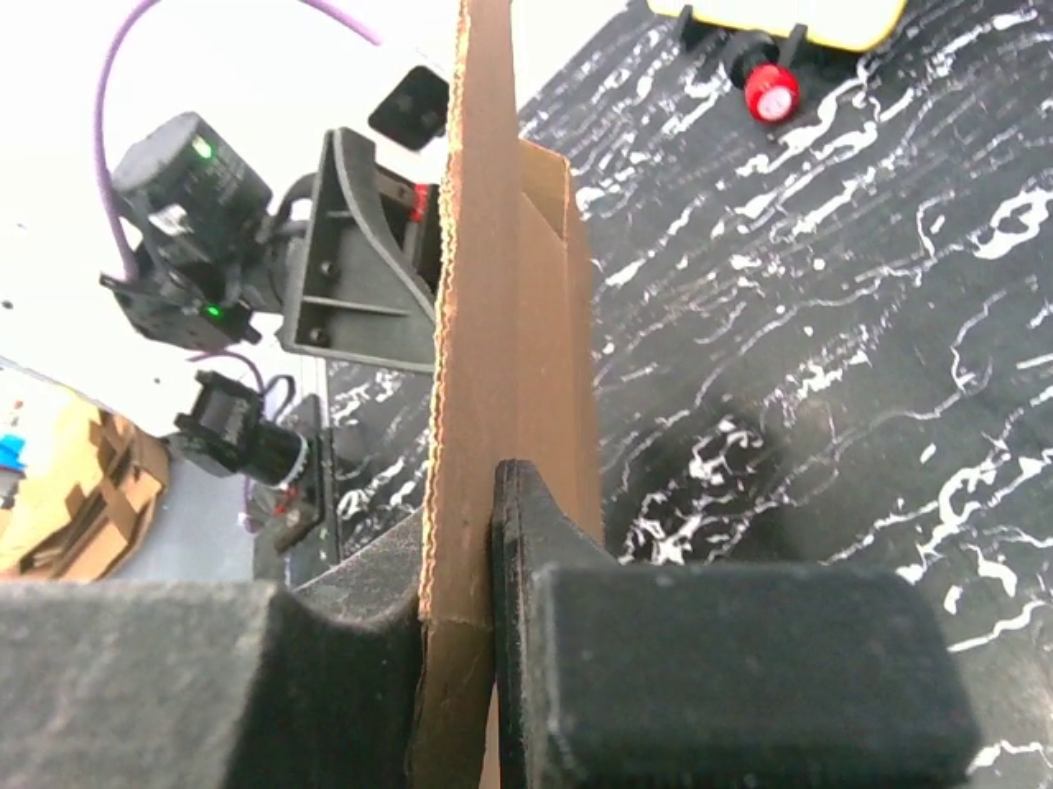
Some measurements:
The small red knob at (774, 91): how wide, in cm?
I'd say 3.8 cm.
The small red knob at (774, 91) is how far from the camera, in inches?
Maybe 18.1 in.
